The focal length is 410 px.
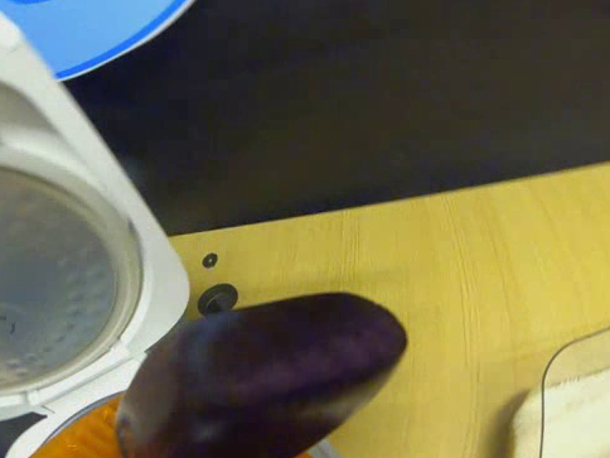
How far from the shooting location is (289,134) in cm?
36.4

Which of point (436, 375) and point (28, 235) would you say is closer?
point (28, 235)

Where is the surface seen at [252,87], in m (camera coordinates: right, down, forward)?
(-0.035, -0.127, 0.308)

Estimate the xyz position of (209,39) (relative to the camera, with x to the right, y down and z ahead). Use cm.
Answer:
(-5.7, -15.4, 26.0)

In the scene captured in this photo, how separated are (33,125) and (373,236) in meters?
0.426

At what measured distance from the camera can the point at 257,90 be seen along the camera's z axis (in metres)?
0.312

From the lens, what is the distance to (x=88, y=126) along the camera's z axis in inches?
5.11

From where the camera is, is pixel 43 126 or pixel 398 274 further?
pixel 398 274

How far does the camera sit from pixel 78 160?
5.48 inches

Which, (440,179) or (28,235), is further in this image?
(440,179)

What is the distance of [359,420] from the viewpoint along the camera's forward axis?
13.35 inches

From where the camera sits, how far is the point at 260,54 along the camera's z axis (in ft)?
0.914

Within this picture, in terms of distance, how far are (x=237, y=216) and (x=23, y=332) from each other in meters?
0.338

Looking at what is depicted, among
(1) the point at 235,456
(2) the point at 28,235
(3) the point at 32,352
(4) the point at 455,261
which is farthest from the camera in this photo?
(4) the point at 455,261

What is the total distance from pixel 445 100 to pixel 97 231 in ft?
1.018

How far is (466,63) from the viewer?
0.981 feet

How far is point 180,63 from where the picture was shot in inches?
10.91

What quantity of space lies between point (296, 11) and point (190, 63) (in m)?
0.094

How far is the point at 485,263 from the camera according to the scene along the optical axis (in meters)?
0.424

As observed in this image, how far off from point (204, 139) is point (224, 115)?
4.0cm

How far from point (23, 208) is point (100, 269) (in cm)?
5.7

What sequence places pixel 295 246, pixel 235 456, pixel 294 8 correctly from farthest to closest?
pixel 295 246, pixel 294 8, pixel 235 456

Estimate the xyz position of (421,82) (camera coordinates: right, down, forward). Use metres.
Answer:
(0.108, -0.133, 0.317)
